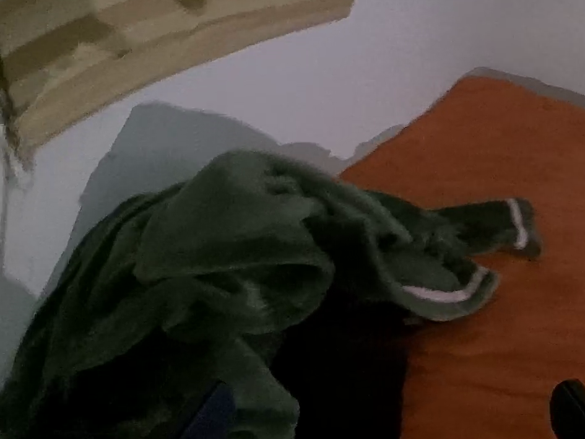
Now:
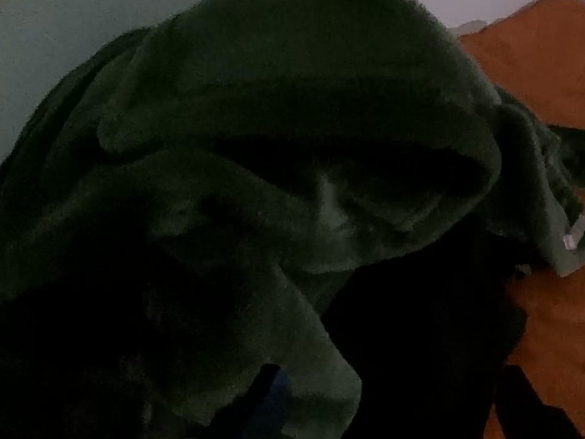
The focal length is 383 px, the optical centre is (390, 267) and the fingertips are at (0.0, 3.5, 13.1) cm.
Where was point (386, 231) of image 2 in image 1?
[289, 308]
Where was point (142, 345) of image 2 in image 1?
[162, 397]
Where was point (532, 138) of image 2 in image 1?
[368, 238]
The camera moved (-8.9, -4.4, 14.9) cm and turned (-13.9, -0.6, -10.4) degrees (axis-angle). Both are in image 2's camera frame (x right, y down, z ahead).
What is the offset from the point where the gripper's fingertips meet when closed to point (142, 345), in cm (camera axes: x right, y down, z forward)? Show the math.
In image 1: (162, 397)
Lens distortion: too large to triangulate
Depth by eye ≈ 18.3 cm
Right of the camera ≈ -14.2 cm
Down from the camera ≈ 4.5 cm
From the fingertips = (right, down, depth) - fingertips = (-14.2, 4.5, 18.3) - (0.0, 3.5, 13.1) = (-14.2, 1.0, 5.2) cm
Between the fingers? no
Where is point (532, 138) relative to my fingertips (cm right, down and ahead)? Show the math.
In image 1: (368, 238)
Lens distortion: too large to triangulate
Depth by eye ≈ 19.9 cm
Right of the camera ≈ 8.1 cm
Down from the camera ≈ -7.4 cm
From the fingertips = (right, down, depth) - fingertips = (8.1, -7.4, 19.9) - (0.0, 3.5, 13.1) = (8.1, -10.9, 6.8) cm
Between the fingers? no
